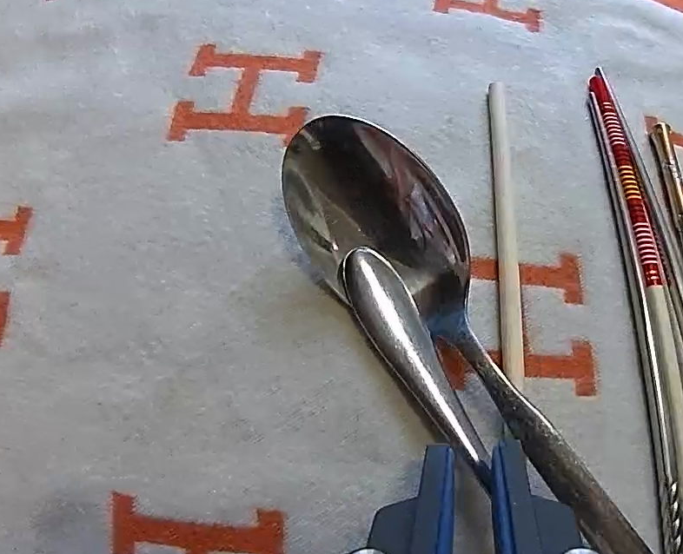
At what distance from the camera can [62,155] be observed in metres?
0.160

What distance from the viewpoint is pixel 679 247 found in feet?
0.524

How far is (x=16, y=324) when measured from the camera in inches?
5.40

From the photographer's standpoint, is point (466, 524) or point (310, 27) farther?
point (310, 27)

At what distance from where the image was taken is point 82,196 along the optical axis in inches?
6.08

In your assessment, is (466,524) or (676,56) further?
(676,56)

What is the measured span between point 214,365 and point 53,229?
0.230 feet

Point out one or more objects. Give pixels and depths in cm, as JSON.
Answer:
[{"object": "steel fork", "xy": [395, 329], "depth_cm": 13.2}, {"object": "large spoon", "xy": [378, 199], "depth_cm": 13.7}]

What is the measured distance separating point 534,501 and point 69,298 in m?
0.132

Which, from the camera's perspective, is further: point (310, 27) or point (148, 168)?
point (310, 27)

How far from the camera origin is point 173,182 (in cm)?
15.7

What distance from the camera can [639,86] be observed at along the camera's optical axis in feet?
0.627

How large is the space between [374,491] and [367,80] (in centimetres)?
13.2

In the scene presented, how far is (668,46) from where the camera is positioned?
0.679ft

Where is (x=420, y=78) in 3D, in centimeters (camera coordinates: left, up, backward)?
(-2.5, 7.1, -18.0)

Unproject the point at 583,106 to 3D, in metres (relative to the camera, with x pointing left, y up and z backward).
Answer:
(-0.089, 0.068, -0.182)

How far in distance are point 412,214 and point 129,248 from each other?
3.21 inches

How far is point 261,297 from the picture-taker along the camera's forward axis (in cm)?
14.4
